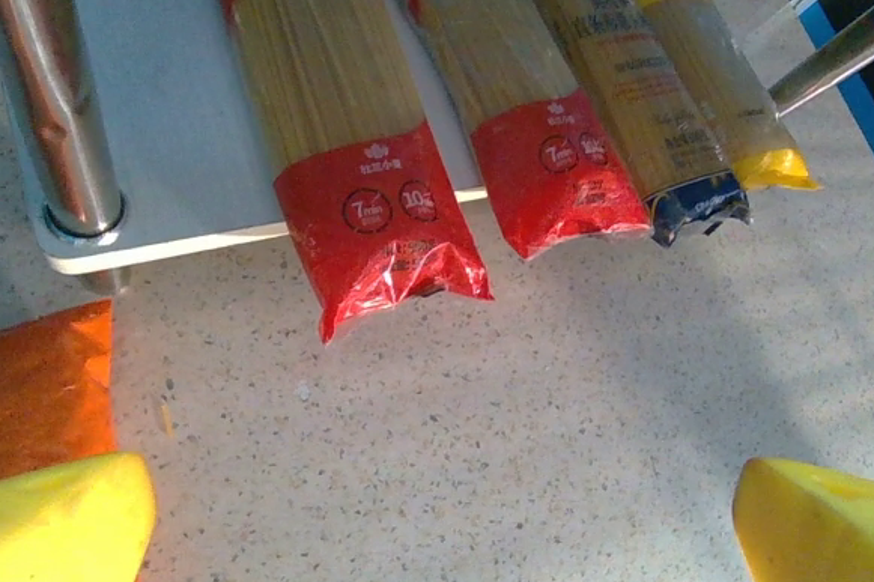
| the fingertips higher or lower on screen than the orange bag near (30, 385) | Lower. |
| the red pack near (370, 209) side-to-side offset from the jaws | Left by 30 mm. |
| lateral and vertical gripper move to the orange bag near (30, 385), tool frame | Left by 157 mm, down by 66 mm. |
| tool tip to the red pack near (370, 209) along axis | 160 mm. |
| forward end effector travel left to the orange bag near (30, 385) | 108 mm. |
